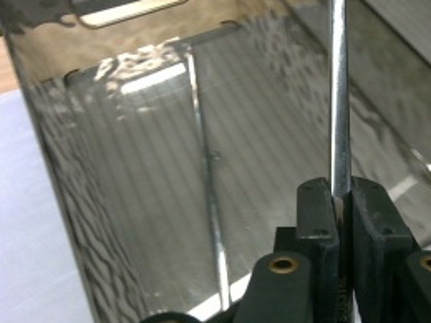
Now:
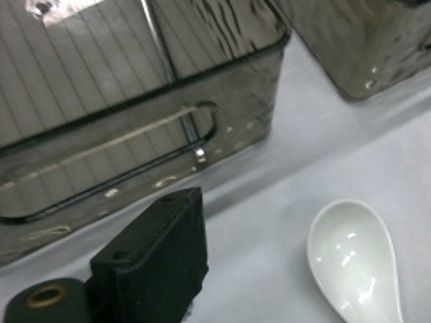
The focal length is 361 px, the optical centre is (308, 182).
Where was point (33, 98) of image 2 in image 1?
[214, 235]
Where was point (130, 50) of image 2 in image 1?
[283, 189]
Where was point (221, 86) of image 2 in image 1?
hidden
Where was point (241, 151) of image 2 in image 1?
hidden
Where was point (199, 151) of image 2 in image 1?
hidden
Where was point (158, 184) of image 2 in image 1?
hidden
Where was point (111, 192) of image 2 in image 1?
out of view
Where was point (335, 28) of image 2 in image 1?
out of view
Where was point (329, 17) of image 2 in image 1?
out of view
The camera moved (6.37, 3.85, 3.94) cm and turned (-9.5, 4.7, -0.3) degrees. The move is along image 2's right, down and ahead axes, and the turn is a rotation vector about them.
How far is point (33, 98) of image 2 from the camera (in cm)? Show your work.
Match in image 1: (214, 235)
Lens distortion: small
Without the rotation = (214, 235) rotated by (9.5, -4.7, 0.3) degrees = (183, 175)
Parallax in x = 183 − 33 = 150 px
Pixels from centre = 183 − 308 = -125 px
Depth = (focal length × move right − pixels from centre × move ahead) ÷ parallax = (361 × 6.37 − (-125) × 3.94) ÷ 150 = (2299.57 − (-492.5)) ÷ 150 = 2792.07 ÷ 150 = 18.6 cm
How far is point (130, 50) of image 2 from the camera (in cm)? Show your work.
Match in image 1: (283, 189)
Lens distortion: small
Without the rotation = (283, 189) rotated by (9.5, -4.7, 0.3) degrees = (253, 128)
Parallax in x = 253 − 130 = 123 px
Pixels from centre = 253 − 308 = -55 px
Depth = (focal length × move right − pixels from centre × move ahead) ÷ parallax = (361 × 6.37 − (-55) × 3.94) ÷ 123 = (2299.57 − (-216.7)) ÷ 123 = 2516.27 ÷ 123 = 20.5 cm
